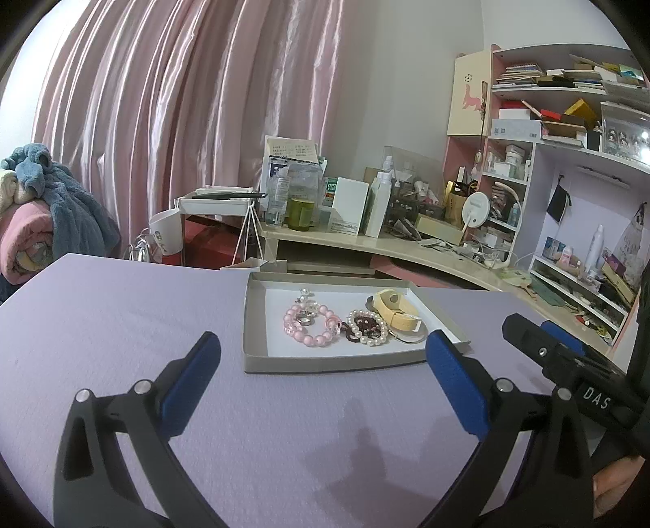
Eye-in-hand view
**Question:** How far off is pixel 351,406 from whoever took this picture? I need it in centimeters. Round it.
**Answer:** Its depth is about 21 centimeters.

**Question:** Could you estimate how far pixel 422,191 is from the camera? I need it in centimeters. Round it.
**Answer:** Around 110 centimeters.

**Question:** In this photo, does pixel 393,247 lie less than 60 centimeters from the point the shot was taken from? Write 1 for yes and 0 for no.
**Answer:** 0

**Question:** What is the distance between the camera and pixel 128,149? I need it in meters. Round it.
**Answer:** About 0.72 meters from the camera.

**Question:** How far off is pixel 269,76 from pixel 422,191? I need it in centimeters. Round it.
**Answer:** Just about 89 centimeters.

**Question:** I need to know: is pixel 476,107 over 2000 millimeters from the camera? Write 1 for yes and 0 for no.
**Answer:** 0

